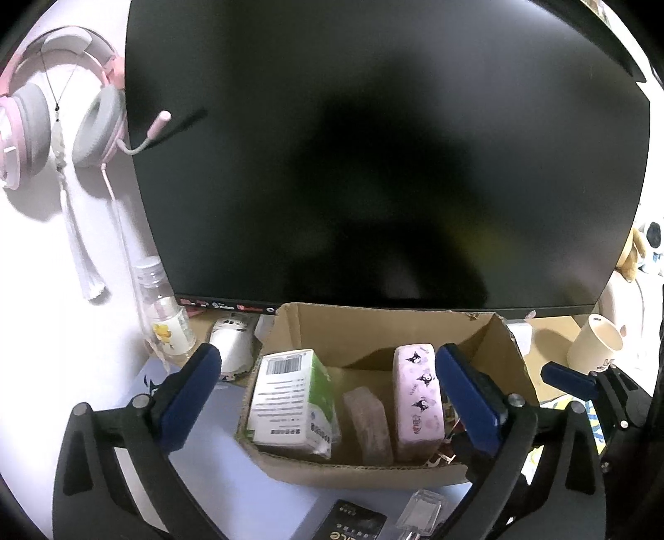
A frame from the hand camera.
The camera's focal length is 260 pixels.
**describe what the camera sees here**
A gripper's two jaws reach toward an open cardboard box of small items on a desk, in front of a large dark curved screen with a headset hanging on the wall to the left.

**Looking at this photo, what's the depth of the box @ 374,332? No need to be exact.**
26 centimetres

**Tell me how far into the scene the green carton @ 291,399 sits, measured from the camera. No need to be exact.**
15 centimetres

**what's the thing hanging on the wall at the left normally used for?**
It's for listening to audio and talking through its mic.

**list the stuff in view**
Monitor, headset with mic, clear bottle, white mouse, open cardboard box with small packages in it, cup, a black card-like item, a small clear plastic item, plush toys and the gripper jaws.

